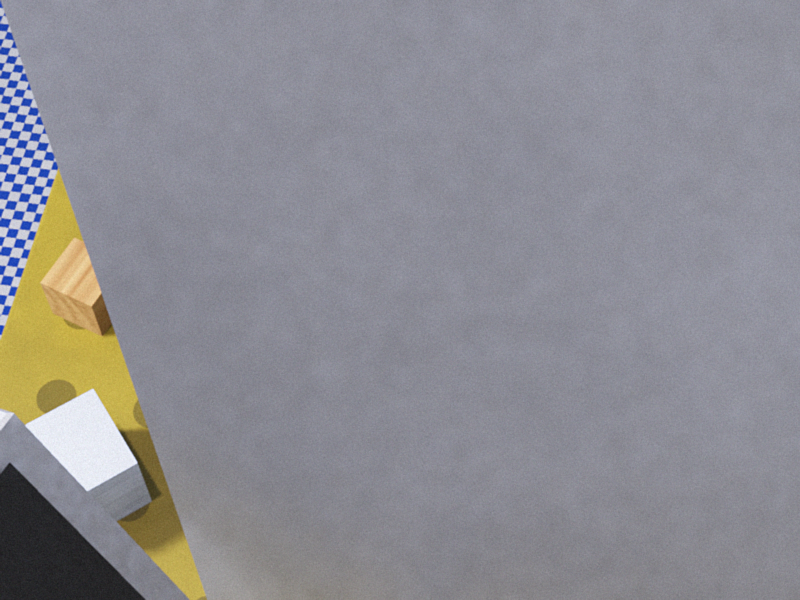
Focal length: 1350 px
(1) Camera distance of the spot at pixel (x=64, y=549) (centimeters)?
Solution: 34.1 centimeters
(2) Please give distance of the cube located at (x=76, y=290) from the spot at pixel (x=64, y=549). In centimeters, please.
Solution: 20.1 centimeters
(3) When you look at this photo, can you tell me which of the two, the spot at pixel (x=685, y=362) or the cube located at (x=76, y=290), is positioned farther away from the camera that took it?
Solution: the cube located at (x=76, y=290)
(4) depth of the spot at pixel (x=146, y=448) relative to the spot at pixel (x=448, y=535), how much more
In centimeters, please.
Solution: 14.0 centimeters
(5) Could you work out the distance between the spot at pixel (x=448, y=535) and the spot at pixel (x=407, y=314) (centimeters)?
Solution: 12.0 centimeters
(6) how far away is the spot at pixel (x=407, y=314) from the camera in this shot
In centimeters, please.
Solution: 27.7 centimeters
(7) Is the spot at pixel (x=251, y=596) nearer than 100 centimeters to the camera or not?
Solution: yes
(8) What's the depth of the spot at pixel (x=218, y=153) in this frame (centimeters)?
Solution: 23.8 centimeters
